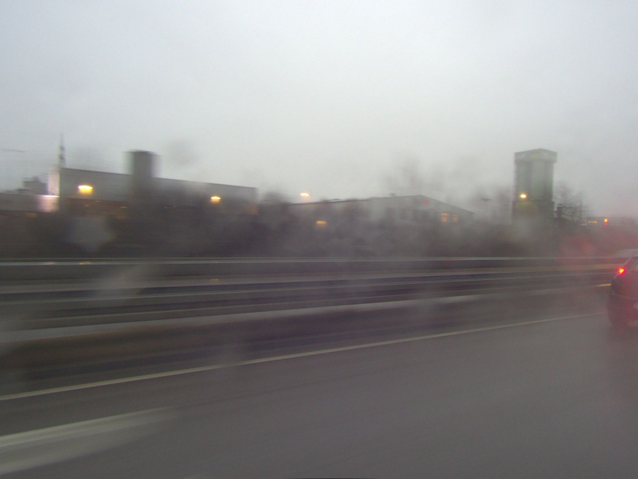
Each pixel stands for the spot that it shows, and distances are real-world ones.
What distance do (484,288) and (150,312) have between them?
646 centimetres

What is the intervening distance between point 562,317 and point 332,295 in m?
3.88

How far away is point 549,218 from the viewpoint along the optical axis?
139ft

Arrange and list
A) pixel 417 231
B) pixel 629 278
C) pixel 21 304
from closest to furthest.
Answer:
pixel 21 304 < pixel 629 278 < pixel 417 231

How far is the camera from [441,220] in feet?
101

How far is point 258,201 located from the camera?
2541 centimetres

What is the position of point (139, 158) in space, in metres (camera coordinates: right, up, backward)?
(-18.95, 8.26, -42.46)

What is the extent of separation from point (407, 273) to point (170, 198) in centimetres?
1554

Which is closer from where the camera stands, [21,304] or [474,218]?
[21,304]

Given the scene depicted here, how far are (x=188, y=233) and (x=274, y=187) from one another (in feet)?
25.5

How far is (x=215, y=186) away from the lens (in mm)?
70732

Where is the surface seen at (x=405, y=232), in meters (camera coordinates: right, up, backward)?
(6.64, 0.55, -29.85)

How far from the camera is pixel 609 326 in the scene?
18.8 ft

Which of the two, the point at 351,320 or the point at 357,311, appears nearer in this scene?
the point at 351,320

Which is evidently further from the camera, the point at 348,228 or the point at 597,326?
the point at 348,228

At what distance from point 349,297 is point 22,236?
1715 cm

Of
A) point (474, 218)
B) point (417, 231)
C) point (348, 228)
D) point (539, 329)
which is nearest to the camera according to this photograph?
point (539, 329)

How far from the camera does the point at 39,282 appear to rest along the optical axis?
192 inches

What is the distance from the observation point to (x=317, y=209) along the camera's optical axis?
901 inches

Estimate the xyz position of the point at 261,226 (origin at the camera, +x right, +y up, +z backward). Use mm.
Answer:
(-3212, 732, -22352)

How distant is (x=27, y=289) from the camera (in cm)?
523

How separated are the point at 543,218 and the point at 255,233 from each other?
35.6 metres

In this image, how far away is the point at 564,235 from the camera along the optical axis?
35.1m
